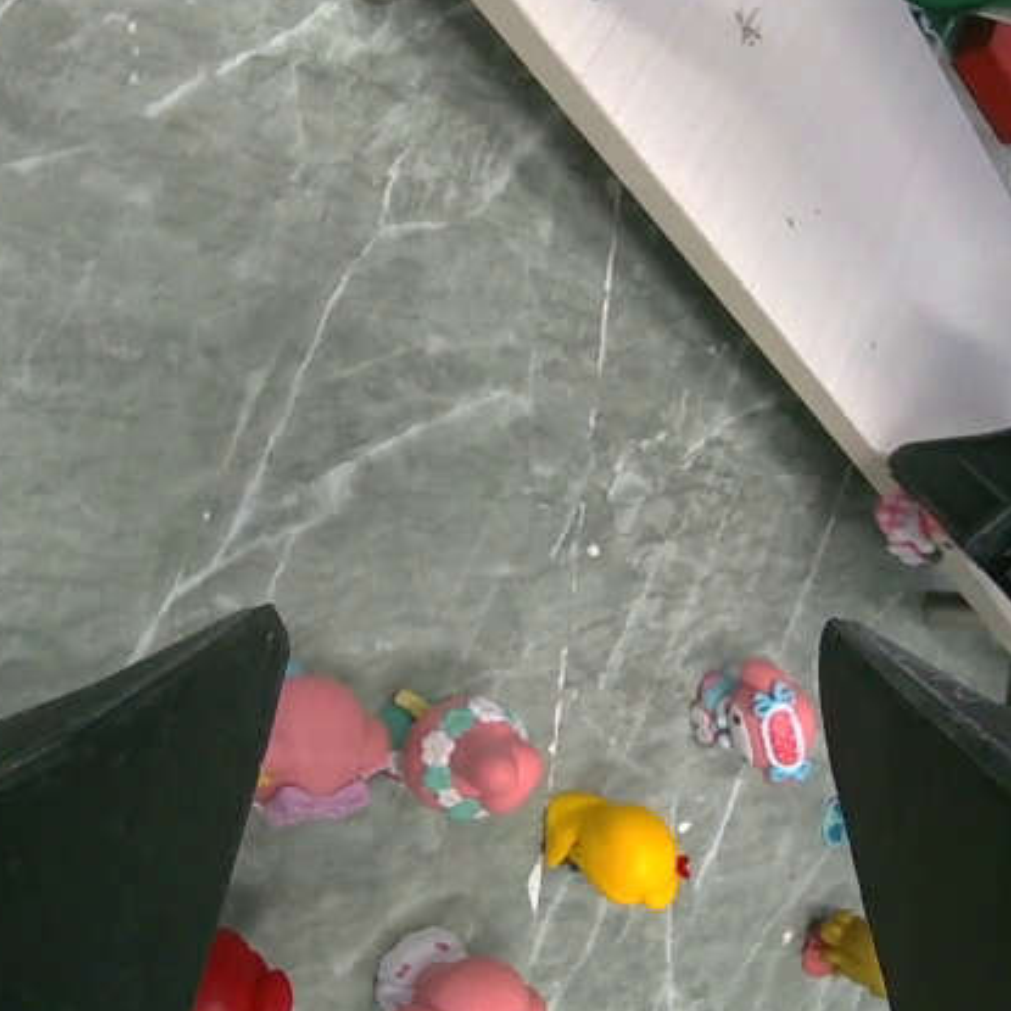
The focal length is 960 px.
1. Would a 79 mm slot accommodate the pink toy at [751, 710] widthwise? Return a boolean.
true
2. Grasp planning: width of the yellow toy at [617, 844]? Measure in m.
Roughly 0.034 m.
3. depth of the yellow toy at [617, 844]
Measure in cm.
Close to 36.4 cm.
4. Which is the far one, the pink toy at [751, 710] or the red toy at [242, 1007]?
The more distant is the pink toy.
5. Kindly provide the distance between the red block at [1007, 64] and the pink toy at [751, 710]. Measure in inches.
That's roughly 18.2 in.
